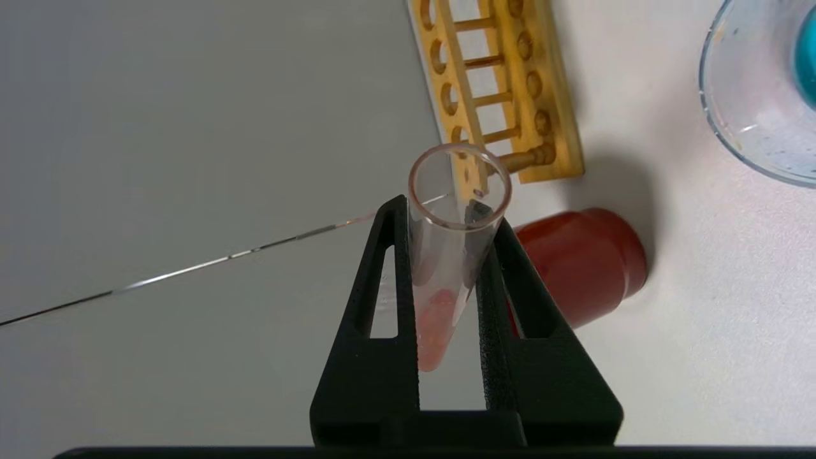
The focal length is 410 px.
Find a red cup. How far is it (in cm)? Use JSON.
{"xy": [582, 244], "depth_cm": 26.1}
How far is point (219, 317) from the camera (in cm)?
42.7
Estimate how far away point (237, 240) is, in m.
0.428
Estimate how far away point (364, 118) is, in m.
0.465
